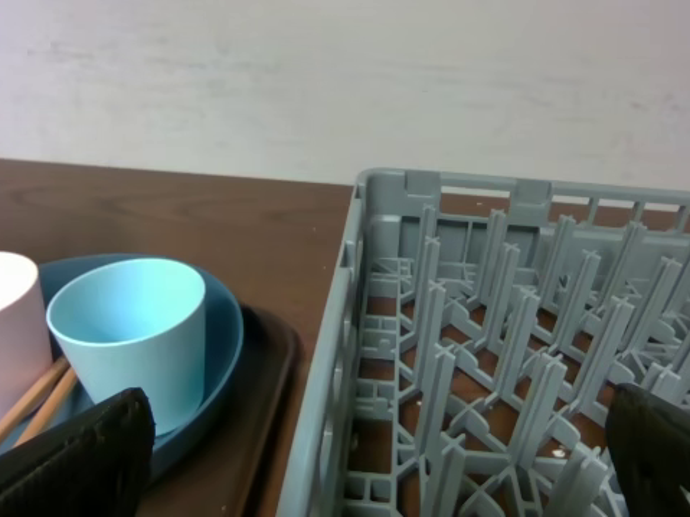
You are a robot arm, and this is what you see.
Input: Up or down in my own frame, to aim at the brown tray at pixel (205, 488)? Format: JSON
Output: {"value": "down"}
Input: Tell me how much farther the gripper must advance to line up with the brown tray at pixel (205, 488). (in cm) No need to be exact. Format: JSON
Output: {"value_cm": 10}
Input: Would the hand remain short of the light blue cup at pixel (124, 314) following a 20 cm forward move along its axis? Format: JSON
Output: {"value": false}
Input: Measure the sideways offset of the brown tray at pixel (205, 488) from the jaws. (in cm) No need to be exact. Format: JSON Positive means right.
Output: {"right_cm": -9}
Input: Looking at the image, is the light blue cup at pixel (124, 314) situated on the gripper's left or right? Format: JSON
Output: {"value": "left"}
